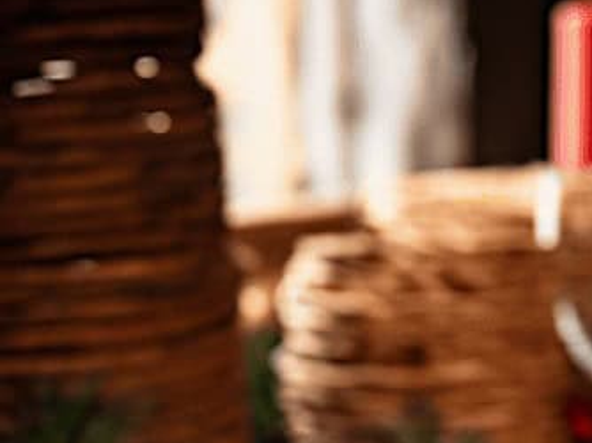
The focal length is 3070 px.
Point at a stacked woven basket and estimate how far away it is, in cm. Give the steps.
Location: (429, 325)
Edge pixels: (288, 272), (571, 381)
Span in the image = √((571 − 288)² + (381 − 272)²) = 303 px
Real span ≈ 17.1 cm
Depth = focal length × real span ÷ span in the image = 3070 × 17.1 ÷ 303 = 173.3 cm
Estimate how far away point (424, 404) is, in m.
1.71
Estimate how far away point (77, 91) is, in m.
1.51
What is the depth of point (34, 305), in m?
1.52
